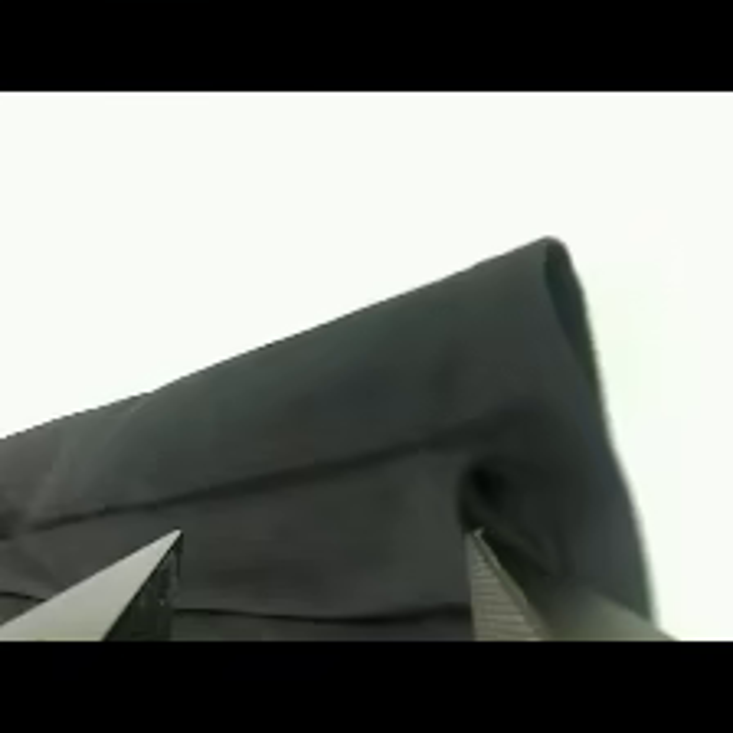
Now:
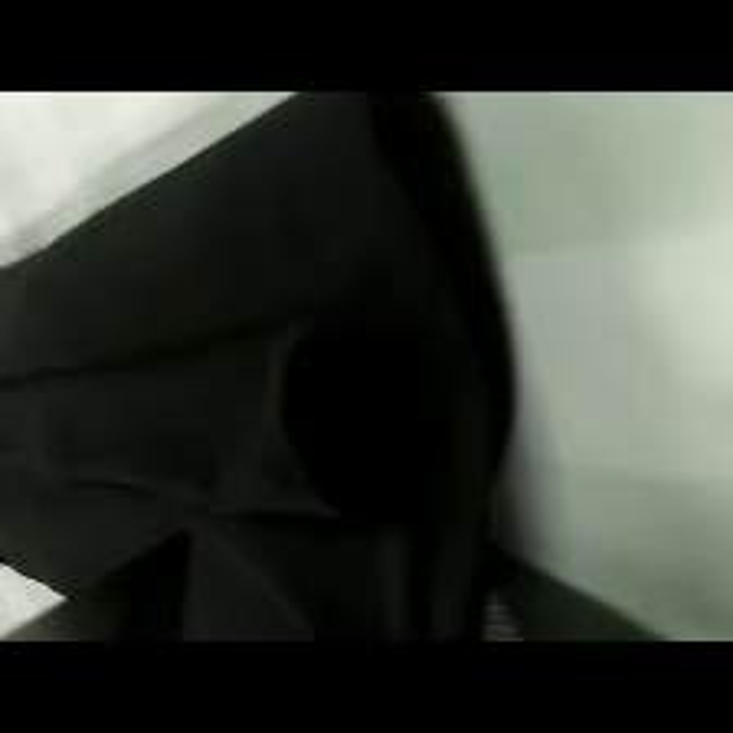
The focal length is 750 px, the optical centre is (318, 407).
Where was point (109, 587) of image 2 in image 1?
on the gripper
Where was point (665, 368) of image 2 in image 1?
out of view
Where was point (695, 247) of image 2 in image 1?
out of view
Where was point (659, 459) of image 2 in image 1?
out of view
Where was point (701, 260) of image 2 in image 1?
out of view
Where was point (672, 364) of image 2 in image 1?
out of view
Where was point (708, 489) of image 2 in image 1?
out of view
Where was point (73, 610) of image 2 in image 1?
on the gripper
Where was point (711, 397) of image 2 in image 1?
out of view
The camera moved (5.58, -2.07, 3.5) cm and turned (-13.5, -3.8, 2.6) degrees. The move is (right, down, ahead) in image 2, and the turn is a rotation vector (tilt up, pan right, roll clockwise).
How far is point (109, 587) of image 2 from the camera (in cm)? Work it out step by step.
Same point in image 1: it moves with the camera, so can't triangulate
Depth by eye ≈ 15.8 cm
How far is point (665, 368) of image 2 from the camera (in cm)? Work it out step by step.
Same point in image 1: out of view, so can't triangulate
Depth by eye ≈ 13.2 cm
